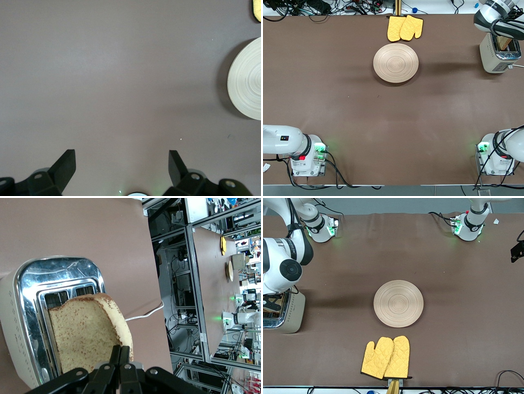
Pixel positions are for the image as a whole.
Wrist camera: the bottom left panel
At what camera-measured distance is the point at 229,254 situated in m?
2.327

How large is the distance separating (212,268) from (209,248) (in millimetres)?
202

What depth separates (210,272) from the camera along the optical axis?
1535 mm

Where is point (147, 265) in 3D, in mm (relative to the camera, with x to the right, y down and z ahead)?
(72, -144, 730)

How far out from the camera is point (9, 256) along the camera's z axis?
34.8 centimetres

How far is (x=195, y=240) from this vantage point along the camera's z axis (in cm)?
125.6

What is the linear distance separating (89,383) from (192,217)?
1453mm

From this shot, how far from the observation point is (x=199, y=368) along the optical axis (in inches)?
89.47

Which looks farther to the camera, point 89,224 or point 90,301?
point 89,224

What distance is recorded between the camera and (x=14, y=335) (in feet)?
0.842

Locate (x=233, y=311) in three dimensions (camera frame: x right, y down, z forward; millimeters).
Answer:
(1453, 214, 2236)

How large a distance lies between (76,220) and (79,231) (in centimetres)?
3.4

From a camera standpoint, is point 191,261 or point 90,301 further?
point 191,261

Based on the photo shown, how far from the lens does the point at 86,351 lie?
19.6cm

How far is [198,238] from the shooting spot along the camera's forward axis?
132.7 cm

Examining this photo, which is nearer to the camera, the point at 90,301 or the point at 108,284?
the point at 90,301

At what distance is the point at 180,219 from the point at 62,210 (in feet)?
4.211

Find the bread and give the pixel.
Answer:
(86, 333)
